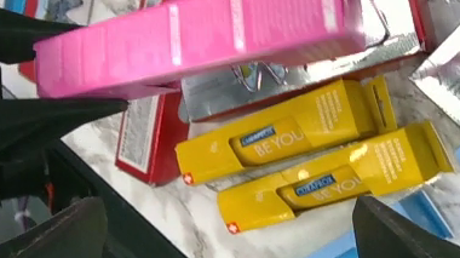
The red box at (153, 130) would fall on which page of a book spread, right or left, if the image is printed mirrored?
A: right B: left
A
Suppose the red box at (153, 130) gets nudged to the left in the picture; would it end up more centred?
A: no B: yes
A
